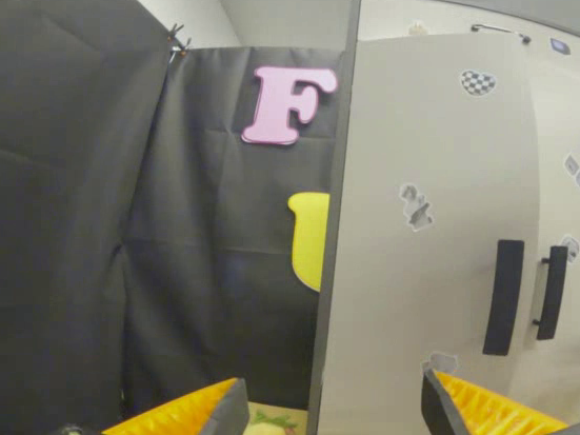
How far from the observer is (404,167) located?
1.434 ft

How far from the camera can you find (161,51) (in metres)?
1.156

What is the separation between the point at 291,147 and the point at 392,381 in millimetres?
859

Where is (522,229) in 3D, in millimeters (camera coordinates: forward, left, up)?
(351, -292, -17)

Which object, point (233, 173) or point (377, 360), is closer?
point (377, 360)

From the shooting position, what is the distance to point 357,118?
48.3 centimetres

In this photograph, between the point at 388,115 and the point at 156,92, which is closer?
the point at 388,115

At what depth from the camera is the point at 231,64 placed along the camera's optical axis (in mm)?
1170

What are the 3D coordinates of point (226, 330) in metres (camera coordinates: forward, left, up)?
(1.010, 0.210, -0.406)

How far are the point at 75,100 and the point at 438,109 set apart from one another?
0.953 m

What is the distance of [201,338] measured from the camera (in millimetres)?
1014

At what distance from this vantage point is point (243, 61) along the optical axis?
46.02 inches

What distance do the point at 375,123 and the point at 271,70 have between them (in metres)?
0.826

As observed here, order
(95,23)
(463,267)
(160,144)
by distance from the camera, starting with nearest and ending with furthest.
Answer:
(463,267) < (95,23) < (160,144)

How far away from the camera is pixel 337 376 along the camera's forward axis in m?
0.424

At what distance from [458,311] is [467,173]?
21.0cm

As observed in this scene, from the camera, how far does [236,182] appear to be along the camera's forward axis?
3.506 ft
